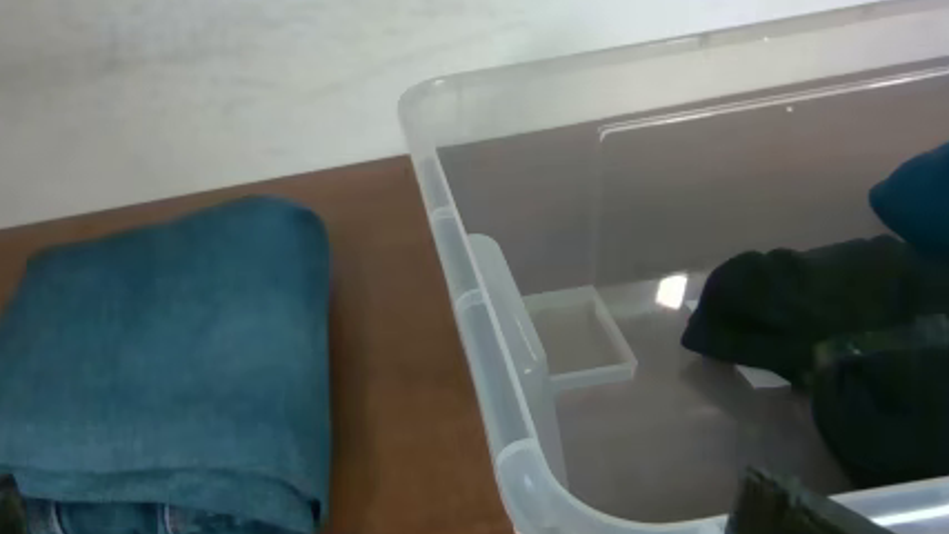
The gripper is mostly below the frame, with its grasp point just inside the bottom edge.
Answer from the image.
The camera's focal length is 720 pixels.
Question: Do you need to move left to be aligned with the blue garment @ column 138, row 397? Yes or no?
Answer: yes

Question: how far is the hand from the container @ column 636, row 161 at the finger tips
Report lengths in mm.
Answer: Around 318 mm, I'd say.

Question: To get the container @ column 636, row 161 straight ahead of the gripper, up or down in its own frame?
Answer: To aim directly at the container @ column 636, row 161, the end effector must shift, in its own frame, down.

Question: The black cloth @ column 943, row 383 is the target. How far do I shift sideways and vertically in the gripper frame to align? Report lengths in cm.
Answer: To line the gripper up with the black cloth @ column 943, row 383 in its own frame, it should move 20.4 cm to the right and 8.5 cm down.

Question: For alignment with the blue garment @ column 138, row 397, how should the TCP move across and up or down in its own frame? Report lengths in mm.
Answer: Move the gripper 108 mm to the left and 124 mm down.

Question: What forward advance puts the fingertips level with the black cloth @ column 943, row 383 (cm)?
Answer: Approx. 14.3 cm.

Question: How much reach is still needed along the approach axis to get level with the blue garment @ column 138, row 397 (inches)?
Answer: Roughly 7.3 in.

